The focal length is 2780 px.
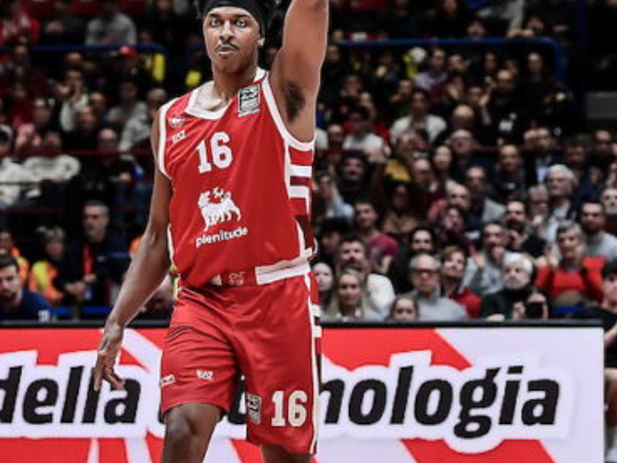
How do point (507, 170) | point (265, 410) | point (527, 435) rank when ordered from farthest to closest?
point (507, 170), point (527, 435), point (265, 410)

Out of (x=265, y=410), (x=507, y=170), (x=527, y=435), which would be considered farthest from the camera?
(x=507, y=170)

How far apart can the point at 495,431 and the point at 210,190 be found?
890cm

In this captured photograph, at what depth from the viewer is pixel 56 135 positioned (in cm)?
2266

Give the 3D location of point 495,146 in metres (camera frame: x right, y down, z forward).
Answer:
(1.47, -0.67, 21.99)

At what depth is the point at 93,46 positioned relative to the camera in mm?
24181

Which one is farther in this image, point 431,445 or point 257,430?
point 431,445

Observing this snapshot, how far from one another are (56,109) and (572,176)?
4991 mm

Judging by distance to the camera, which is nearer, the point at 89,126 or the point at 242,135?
the point at 242,135

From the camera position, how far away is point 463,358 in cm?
1742

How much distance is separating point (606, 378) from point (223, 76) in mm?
9277

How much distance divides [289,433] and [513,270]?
1034 centimetres

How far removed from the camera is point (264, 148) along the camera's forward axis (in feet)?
28.4

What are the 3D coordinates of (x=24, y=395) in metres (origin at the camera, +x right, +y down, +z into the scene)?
(-1.82, 1.05, 17.80)

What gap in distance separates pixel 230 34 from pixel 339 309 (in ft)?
34.3

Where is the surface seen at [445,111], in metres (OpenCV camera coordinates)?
(1.10, -0.96, 22.41)

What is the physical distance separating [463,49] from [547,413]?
6.75 m

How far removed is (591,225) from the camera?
1954 centimetres

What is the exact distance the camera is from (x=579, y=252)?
1912cm

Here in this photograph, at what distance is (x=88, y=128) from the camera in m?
22.8

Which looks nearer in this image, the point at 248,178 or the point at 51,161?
the point at 248,178

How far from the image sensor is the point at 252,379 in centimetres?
861

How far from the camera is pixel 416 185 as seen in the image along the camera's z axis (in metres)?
20.9
